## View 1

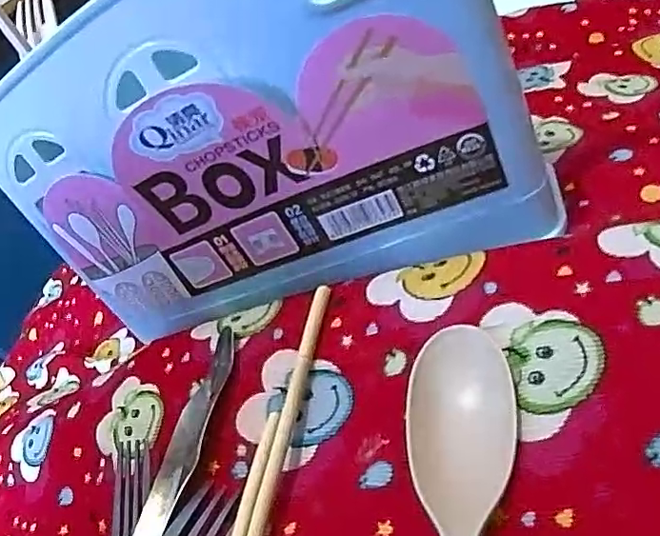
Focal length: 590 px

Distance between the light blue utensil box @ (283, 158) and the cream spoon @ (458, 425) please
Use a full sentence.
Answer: The Euclidean distance from the light blue utensil box @ (283, 158) to the cream spoon @ (458, 425) measures 3.8 inches.
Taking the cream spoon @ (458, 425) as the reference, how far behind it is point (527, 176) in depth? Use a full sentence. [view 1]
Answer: The depth of point (527, 176) exceeds that of the cream spoon @ (458, 425) by 1.8 inches.
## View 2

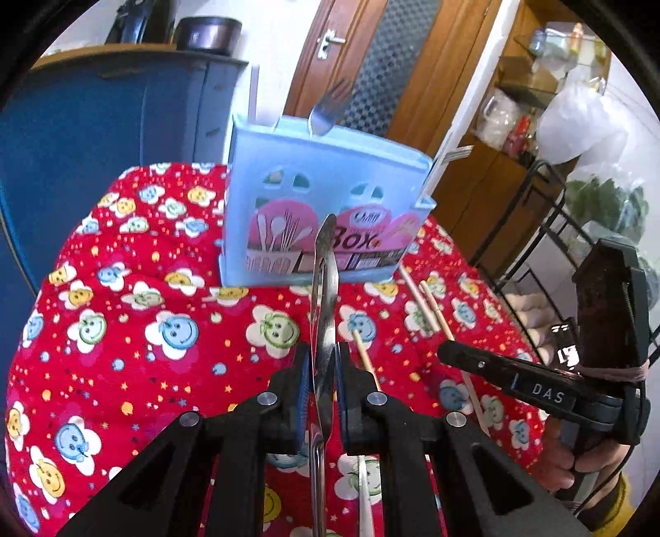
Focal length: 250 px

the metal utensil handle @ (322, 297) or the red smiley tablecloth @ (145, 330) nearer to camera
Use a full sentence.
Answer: In the depth comparison of the metal utensil handle @ (322, 297) and the red smiley tablecloth @ (145, 330), the closer one is the metal utensil handle.
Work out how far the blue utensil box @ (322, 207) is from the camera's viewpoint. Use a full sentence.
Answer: The estimated depth of the blue utensil box @ (322, 207) from the camera is 6.9 inches.
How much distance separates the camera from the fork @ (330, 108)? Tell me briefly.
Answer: Measured from the camera, the fork @ (330, 108) is 6.7 inches away.
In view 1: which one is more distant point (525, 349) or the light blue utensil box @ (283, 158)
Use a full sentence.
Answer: Between point (525, 349) and the light blue utensil box @ (283, 158), the more distant from the lens is the light blue utensil box @ (283, 158).
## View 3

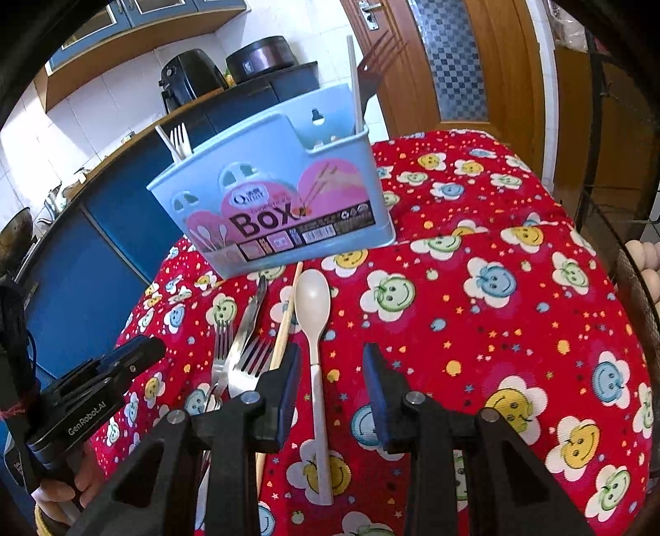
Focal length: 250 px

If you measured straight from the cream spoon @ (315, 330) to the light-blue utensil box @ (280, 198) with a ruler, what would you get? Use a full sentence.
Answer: Measured point to point, the cream spoon @ (315, 330) and the light-blue utensil box @ (280, 198) are 4.0 inches apart.
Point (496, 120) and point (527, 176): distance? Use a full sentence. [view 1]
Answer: In the real scene, point (496, 120) and point (527, 176) are separated by 0.9 inches, point to point.
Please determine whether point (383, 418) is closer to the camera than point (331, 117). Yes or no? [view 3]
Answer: Yes
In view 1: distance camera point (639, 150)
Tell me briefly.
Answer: From the lens, point (639, 150) is about 8.3 inches away.
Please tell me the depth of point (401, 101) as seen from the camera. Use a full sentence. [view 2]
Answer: From the look of it, point (401, 101) is 41.2 inches from the camera.
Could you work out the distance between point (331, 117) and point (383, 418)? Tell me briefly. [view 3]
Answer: As the crow flies, point (331, 117) to point (383, 418) is 8.6 inches.
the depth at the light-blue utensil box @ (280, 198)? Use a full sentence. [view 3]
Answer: The depth at the light-blue utensil box @ (280, 198) is 7.1 inches.
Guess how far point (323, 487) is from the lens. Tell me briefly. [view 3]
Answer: The z-distance from the camera to point (323, 487) is 4.2 inches.
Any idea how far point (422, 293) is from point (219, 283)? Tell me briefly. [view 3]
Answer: Going straight from point (422, 293) to point (219, 283) covers 7.9 inches.
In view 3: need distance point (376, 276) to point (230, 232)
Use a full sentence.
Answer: A string stretched from point (376, 276) to point (230, 232) would measure 5.1 inches.
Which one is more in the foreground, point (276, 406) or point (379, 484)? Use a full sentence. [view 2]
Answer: Out of point (276, 406) and point (379, 484), closest to the camera is point (276, 406).
